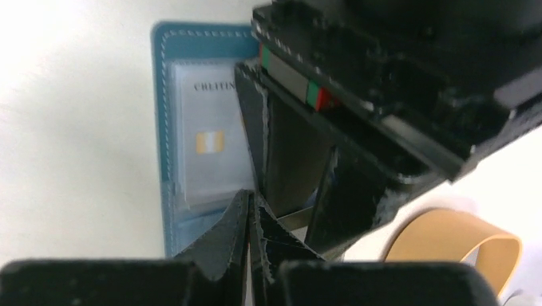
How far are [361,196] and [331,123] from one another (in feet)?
0.074

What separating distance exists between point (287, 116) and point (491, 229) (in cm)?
17.8

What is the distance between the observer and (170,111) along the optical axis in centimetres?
12.5

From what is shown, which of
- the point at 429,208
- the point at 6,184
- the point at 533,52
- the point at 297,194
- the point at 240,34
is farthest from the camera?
the point at 429,208

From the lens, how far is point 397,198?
0.091m

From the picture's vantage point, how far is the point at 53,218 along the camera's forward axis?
0.117 m

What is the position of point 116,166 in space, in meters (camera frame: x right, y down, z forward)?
(-0.056, 0.005, 0.122)

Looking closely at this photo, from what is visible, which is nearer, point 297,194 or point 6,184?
point 6,184

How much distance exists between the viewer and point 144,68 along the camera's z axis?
116mm

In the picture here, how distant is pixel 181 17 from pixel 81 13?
0.031m

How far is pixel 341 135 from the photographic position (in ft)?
0.293

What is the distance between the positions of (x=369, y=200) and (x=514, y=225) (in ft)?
1.090

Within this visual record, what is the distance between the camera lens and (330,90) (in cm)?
8.6

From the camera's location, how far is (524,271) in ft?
1.376

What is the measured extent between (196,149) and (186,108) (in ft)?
0.056

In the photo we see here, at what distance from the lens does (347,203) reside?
10.3 centimetres

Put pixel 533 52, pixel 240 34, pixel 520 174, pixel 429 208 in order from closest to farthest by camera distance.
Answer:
pixel 533 52, pixel 240 34, pixel 429 208, pixel 520 174

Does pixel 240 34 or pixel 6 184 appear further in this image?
pixel 240 34

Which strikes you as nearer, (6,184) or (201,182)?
(6,184)

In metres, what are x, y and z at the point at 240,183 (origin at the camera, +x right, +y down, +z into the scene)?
(-0.014, 0.014, 0.152)

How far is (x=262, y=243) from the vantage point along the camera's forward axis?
8.8 centimetres

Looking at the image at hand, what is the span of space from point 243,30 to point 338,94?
6.0 centimetres

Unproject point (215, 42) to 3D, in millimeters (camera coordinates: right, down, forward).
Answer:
(-20, -40, 125)
